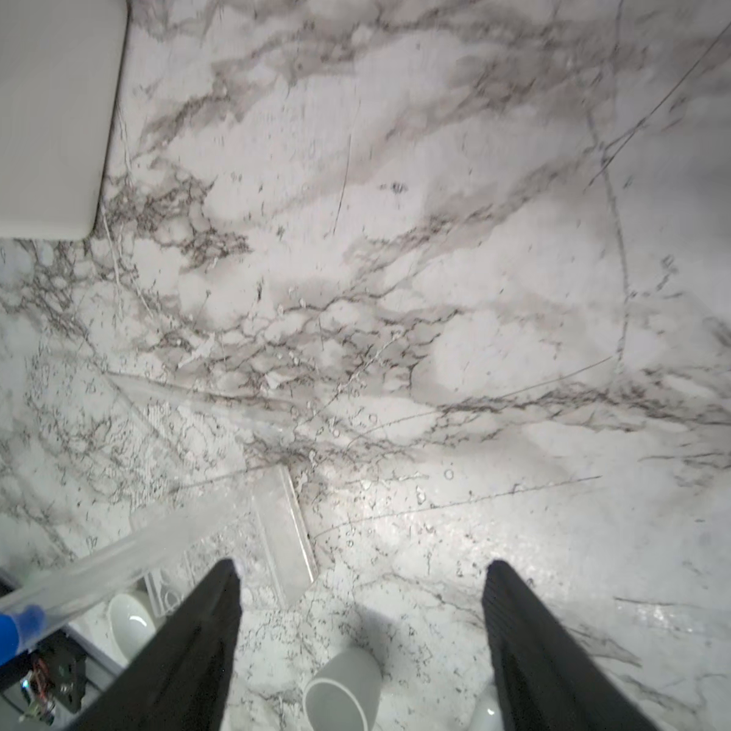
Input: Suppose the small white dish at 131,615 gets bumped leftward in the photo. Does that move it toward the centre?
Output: no
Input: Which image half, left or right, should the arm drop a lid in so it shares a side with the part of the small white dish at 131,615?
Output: left
